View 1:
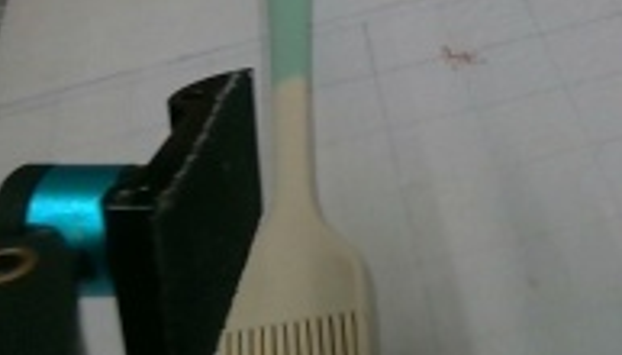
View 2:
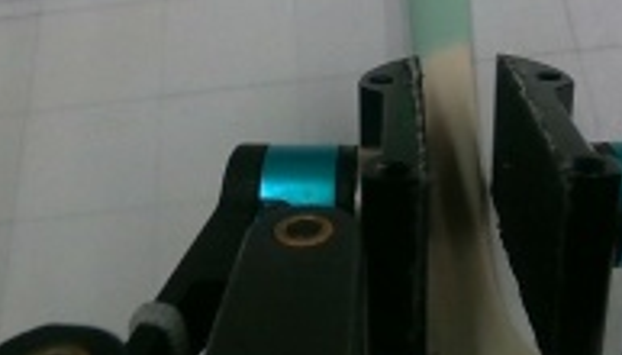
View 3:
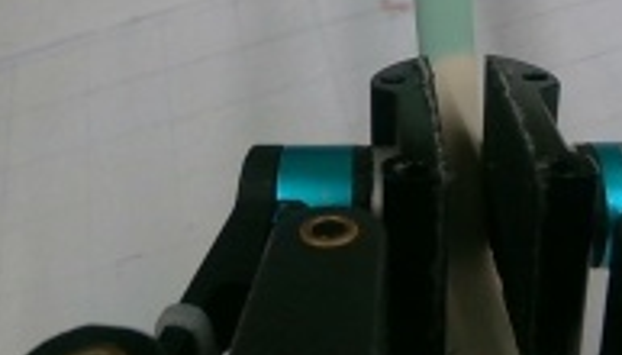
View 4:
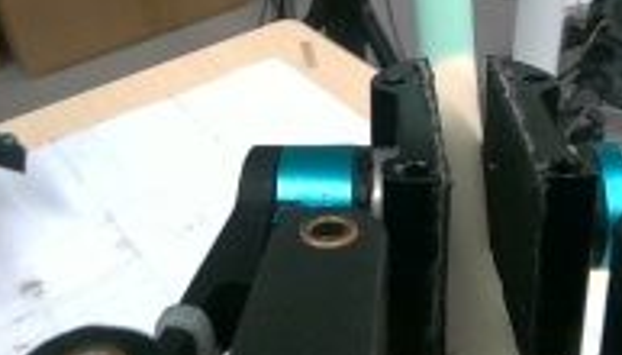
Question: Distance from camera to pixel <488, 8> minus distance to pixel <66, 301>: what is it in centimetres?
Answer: 180cm

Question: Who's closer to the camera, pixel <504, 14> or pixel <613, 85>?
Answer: pixel <613, 85>

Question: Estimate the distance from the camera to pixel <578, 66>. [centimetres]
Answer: 189cm

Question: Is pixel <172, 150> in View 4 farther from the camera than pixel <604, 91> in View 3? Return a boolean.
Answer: true

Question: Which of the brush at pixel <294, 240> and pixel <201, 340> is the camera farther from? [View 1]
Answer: the brush at pixel <294, 240>

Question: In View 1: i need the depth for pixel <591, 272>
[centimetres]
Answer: 15cm

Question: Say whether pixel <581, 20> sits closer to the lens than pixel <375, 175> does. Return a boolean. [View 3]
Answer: false

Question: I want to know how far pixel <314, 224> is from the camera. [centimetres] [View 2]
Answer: 7cm

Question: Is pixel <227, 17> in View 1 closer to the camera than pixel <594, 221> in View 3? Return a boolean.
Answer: false

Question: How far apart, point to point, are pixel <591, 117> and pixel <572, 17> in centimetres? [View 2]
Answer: 2cm

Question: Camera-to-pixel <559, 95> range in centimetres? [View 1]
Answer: 17cm

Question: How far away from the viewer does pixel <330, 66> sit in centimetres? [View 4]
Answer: 83cm

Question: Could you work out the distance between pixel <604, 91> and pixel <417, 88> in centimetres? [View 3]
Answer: 10cm

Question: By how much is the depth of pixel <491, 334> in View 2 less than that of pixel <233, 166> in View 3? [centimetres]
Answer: 10cm

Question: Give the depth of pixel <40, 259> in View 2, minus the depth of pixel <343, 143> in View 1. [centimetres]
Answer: -7cm

